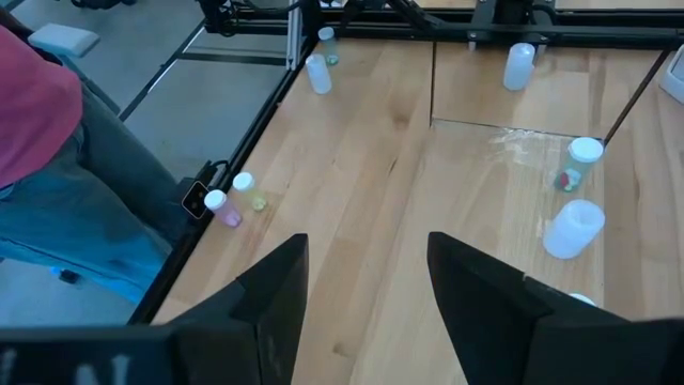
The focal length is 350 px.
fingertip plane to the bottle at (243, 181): 33.3 cm
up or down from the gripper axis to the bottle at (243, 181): down
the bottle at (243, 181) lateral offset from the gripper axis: 14.1 cm to the left
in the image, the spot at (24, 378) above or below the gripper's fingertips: below
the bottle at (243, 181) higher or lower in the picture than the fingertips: higher
